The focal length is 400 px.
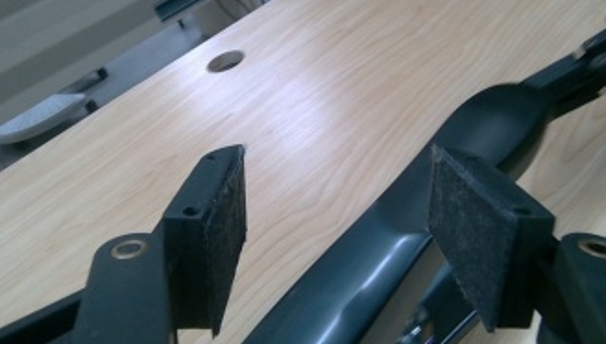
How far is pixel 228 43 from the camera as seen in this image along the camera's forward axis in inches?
20.93

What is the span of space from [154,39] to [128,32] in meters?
0.869

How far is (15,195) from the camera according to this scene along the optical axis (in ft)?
1.342

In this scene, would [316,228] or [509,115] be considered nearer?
[509,115]

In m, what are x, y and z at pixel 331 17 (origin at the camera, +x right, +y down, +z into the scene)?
(0.036, -0.197, 0.502)

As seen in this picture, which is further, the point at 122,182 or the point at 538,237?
the point at 122,182

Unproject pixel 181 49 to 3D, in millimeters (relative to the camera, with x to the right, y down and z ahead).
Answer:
(-622, -632, 2022)

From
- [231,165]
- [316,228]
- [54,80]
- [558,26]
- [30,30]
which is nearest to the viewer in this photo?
[231,165]

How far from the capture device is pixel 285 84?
42.1 cm

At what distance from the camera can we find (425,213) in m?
0.145

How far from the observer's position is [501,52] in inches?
14.13

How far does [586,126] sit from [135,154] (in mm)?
387

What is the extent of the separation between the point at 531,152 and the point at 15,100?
1.493 meters

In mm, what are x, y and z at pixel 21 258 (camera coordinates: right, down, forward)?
(-240, 73, 340)

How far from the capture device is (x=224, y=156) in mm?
96

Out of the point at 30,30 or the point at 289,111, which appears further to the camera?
the point at 30,30

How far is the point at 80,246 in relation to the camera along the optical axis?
0.330m

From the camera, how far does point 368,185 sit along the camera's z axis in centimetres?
29.3

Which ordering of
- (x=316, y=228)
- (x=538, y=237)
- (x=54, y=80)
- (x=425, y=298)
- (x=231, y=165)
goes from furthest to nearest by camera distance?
1. (x=54, y=80)
2. (x=316, y=228)
3. (x=425, y=298)
4. (x=231, y=165)
5. (x=538, y=237)

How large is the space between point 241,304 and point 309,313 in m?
0.124

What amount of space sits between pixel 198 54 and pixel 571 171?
44.5 cm

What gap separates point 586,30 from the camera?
0.350m

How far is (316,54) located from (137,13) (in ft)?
3.893
